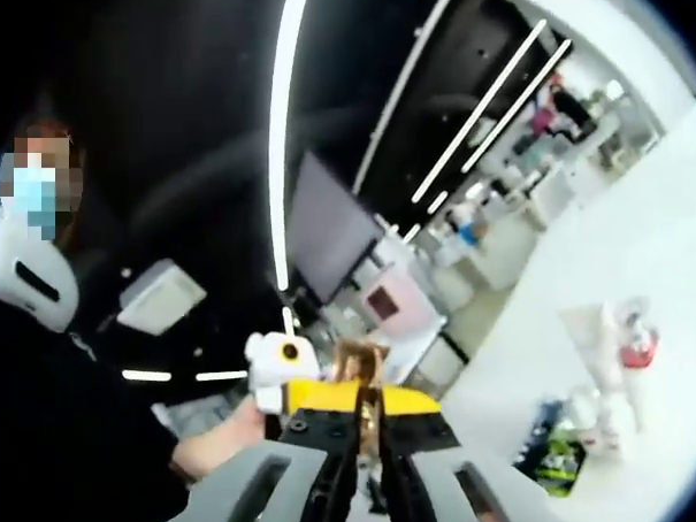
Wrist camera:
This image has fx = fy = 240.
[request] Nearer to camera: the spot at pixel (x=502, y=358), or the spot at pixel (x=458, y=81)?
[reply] the spot at pixel (x=502, y=358)
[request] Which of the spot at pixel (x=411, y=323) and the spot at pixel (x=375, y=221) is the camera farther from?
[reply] the spot at pixel (x=411, y=323)
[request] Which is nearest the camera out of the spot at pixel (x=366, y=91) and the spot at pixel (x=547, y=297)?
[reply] the spot at pixel (x=547, y=297)
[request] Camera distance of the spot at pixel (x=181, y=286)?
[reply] approx. 2194 millimeters
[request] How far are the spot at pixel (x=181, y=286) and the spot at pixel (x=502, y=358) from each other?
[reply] approx. 2783 millimeters
